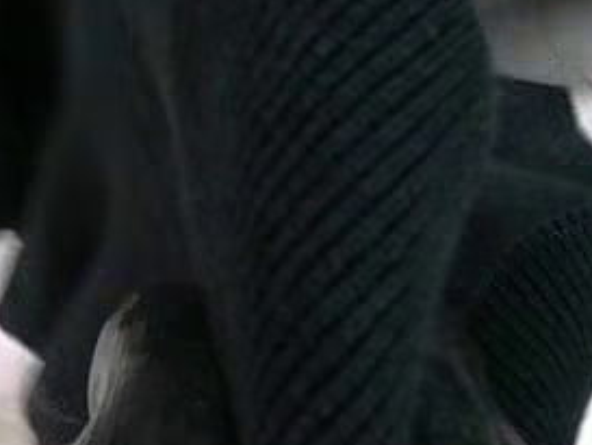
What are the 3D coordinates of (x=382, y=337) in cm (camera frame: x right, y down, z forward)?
(0.5, 0.7, 5.7)

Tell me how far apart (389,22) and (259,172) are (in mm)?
13

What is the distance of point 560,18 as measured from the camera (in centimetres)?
34.0

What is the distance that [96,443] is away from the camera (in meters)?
0.061

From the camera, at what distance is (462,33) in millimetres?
63

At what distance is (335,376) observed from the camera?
0.184ft

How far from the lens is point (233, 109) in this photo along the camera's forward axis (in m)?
0.063

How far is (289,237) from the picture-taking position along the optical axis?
0.191 feet

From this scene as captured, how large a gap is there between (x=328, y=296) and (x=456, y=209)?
1.1 cm

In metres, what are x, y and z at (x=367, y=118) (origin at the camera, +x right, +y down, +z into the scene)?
(0.005, -0.007, 0.058)

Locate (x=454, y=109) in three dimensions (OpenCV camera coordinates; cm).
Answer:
(1.1, -0.8, 6.1)

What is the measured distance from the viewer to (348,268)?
0.057 m

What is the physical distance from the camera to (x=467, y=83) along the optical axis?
62 mm

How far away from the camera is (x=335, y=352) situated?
0.185ft
